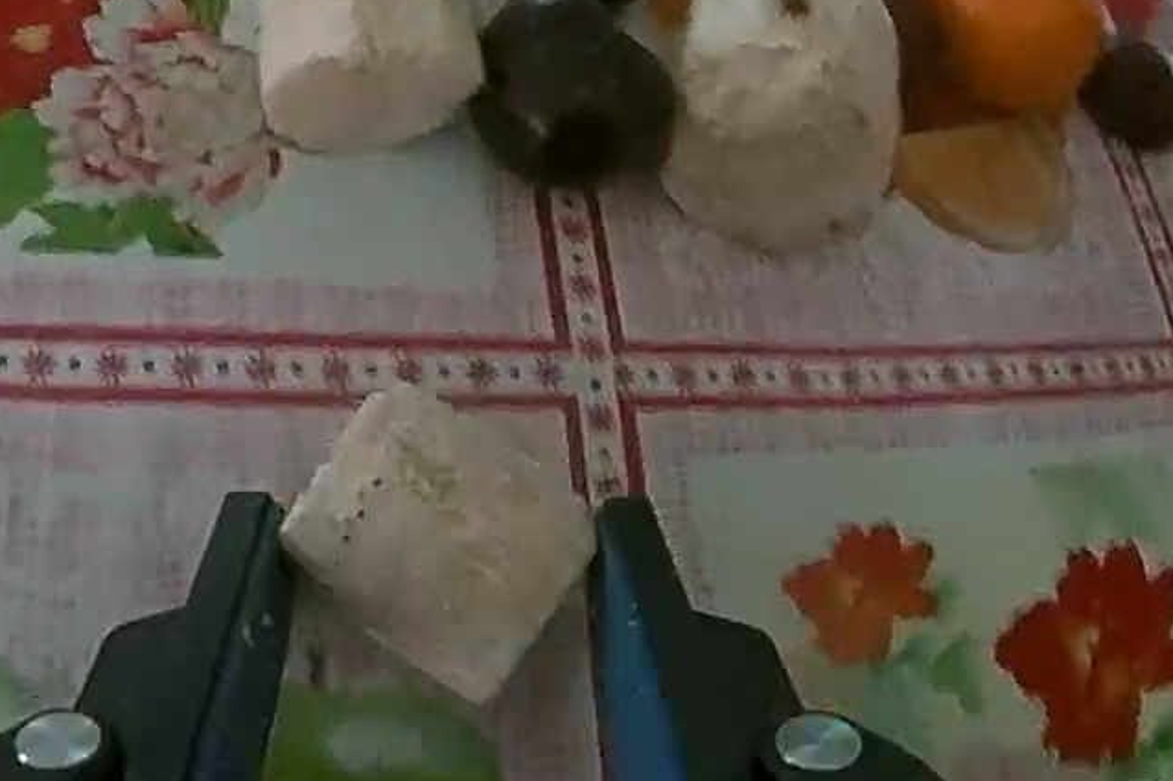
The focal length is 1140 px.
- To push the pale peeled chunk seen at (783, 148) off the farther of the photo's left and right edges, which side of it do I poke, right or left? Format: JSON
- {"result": "right"}
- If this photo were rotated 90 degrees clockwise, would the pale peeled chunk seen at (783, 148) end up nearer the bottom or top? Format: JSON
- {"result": "bottom"}
